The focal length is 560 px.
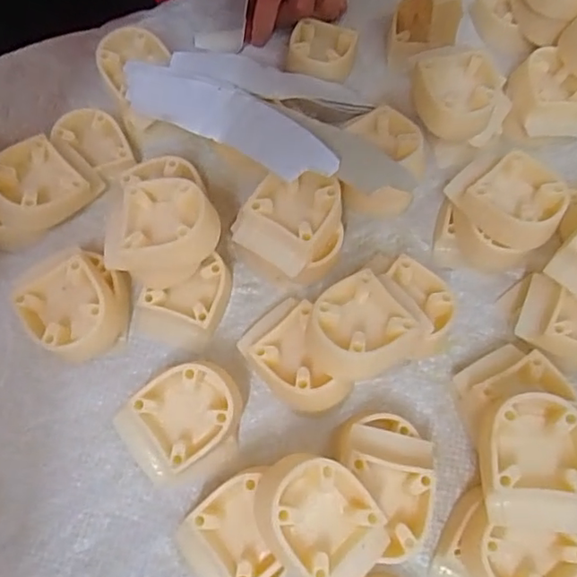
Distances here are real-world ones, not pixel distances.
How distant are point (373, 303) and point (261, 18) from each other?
0.242 metres

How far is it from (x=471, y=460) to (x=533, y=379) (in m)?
0.058

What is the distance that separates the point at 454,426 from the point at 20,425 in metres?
0.247

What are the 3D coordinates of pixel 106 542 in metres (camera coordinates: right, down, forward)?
(-0.096, 0.134, 0.297)

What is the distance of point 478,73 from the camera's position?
1.155ft

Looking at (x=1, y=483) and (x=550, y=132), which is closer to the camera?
(x=1, y=483)

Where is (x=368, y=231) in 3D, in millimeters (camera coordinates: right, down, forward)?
(53, -37, 370)

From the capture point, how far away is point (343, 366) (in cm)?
28.7

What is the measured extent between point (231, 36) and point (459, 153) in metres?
0.192

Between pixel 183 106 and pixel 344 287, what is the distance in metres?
0.151

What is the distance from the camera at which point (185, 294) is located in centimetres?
34.1

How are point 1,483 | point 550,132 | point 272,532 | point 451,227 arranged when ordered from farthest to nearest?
1. point 550,132
2. point 451,227
3. point 1,483
4. point 272,532

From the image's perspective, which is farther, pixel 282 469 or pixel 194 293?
pixel 194 293

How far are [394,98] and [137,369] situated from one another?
0.263m

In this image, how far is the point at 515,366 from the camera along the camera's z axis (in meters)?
0.305

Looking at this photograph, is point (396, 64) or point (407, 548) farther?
point (396, 64)

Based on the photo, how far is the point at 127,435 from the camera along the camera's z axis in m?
0.294

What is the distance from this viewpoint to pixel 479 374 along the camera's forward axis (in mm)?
308

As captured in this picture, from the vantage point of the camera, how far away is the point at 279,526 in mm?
240

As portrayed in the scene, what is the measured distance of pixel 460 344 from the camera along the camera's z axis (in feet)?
1.117

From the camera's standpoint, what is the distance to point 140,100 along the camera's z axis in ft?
1.153

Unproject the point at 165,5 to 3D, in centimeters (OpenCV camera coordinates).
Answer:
(-9.6, -22.1, 43.8)

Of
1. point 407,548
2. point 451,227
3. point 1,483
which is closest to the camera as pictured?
point 407,548
